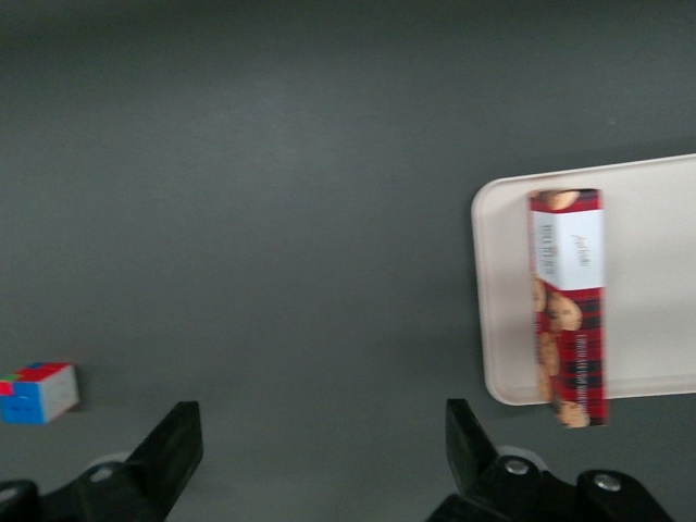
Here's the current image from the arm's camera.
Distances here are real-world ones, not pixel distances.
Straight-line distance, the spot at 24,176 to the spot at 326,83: 0.385 metres.
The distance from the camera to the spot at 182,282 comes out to 0.518 metres.
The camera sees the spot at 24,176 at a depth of 0.510 metres.
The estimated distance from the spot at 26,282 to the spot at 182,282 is 0.207 metres.
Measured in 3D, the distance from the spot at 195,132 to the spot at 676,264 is 0.557 metres.
